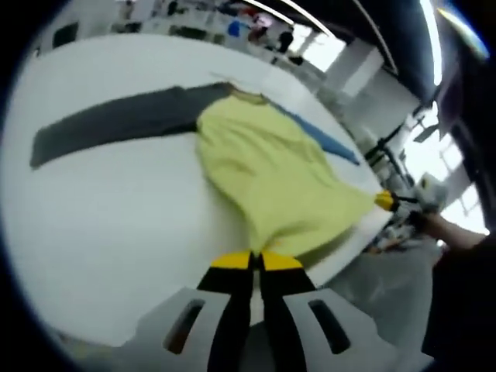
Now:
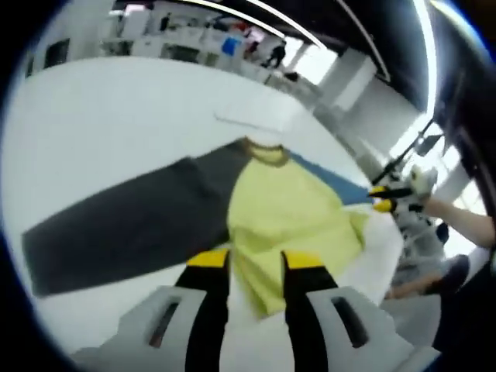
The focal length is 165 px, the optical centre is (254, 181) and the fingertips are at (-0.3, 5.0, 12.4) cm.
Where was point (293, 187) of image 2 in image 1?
[269, 122]
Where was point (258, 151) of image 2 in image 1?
[239, 93]
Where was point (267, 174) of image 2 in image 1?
[244, 107]
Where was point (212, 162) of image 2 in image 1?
[198, 92]
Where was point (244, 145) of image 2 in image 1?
[226, 87]
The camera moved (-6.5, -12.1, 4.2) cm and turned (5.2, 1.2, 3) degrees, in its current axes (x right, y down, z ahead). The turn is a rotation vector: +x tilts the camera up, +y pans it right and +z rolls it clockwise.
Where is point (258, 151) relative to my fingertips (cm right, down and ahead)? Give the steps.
In image 1: (239, 93)
Lens distortion: too large to triangulate
Depth by eye ≈ 35.7 cm
Right of the camera = (x − centre x) × depth ÷ focal length = (258 − 254) × 35.7 ÷ 165 = 0.9 cm
Down from the camera = (y − centre y) × depth ÷ focal length = (151 − 181) × 35.7 ÷ 165 = -6.5 cm
Offset = (right, down, depth) − fingertips = (0.9, -6.5, 35.7) − (-0.3, 5.0, 12.4) = (1.2, -11.5, 23.3) cm
Between the fingers? no
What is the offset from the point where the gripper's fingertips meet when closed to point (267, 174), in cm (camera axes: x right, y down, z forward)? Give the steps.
In image 1: (244, 107)
Lens distortion: too large to triangulate
Depth by eye ≈ 32.3 cm
Right of the camera ≈ 2.6 cm
Down from the camera ≈ -1.2 cm
Offset = (right, down, depth) − fingertips = (2.6, -1.2, 32.3) − (-0.3, 5.0, 12.4) = (2.9, -6.2, 19.9) cm
Between the fingers? no
